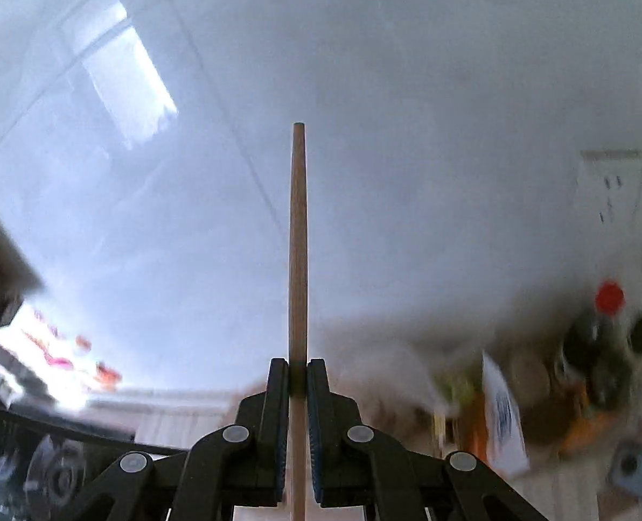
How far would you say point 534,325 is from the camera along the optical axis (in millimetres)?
311

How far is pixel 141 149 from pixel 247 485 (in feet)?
0.75

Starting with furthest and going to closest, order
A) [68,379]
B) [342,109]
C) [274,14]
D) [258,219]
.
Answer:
1. [68,379]
2. [258,219]
3. [342,109]
4. [274,14]

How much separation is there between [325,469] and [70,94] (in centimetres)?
27.4

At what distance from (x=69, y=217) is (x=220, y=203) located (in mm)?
160

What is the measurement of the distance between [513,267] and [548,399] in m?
0.16

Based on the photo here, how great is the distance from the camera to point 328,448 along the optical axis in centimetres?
7.0

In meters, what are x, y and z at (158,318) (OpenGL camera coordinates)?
(-0.182, -0.063, -0.334)

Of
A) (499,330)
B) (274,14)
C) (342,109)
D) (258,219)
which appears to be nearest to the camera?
(274,14)

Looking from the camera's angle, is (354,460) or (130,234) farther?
(130,234)

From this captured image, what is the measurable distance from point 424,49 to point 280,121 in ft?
0.33

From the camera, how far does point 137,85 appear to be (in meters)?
0.17

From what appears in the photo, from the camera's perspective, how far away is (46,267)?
28.9 cm

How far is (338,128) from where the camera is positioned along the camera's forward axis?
19.7 centimetres

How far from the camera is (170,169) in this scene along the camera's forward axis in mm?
217

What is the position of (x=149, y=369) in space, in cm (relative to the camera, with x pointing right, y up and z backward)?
(-25.1, -15.8, -41.9)

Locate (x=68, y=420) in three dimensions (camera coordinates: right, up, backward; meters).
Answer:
(-0.600, -0.372, -0.544)

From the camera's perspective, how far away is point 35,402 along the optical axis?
0.61 meters

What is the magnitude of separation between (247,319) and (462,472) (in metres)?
0.29

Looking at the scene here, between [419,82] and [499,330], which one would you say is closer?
[419,82]

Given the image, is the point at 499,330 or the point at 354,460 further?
the point at 499,330

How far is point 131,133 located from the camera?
196 mm

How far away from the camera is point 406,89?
0.577ft
